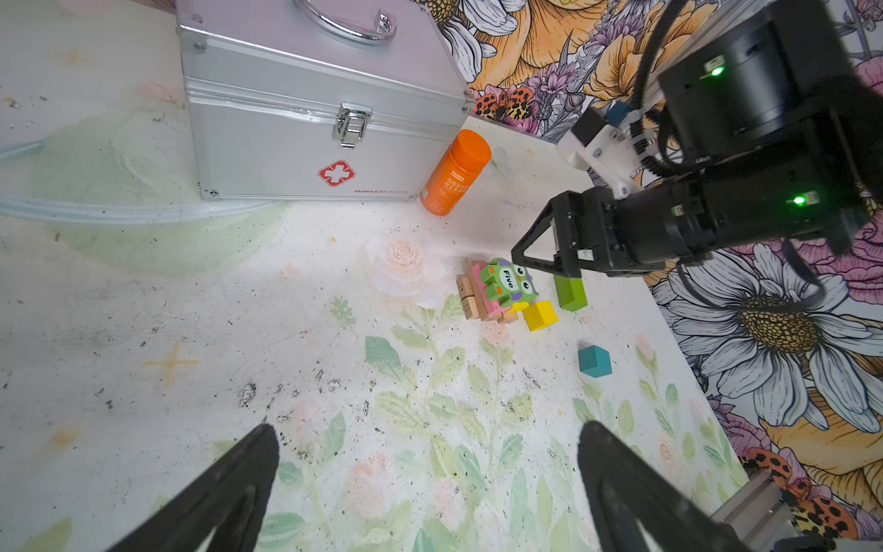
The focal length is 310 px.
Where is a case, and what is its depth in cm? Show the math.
Pixel: (329, 104)
Endpoints: (186, 99), (473, 99)
Apparent size = 473 − 186 = 287 px
Physical size ≈ 24.9 cm
Distance = focal length × physical size ÷ apparent size = 310 × 24.9 ÷ 287 = 26.9 cm
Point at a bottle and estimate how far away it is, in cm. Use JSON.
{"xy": [467, 156], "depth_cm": 37.9}
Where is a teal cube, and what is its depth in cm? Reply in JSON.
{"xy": [596, 366], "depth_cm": 43.1}
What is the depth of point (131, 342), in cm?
23.8
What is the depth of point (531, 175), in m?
0.648
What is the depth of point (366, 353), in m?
0.318
